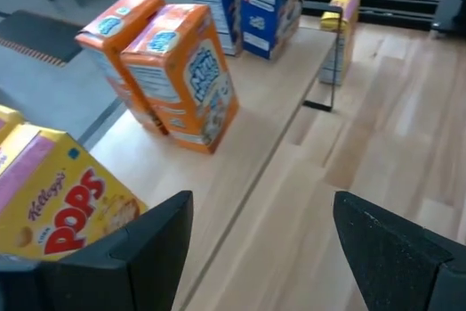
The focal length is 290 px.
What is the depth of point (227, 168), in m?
0.284
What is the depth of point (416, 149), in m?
0.416
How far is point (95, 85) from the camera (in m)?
2.100
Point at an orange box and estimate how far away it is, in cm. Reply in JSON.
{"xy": [172, 58], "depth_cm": 20.8}
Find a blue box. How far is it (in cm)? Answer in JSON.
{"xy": [230, 23], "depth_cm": 33.8}
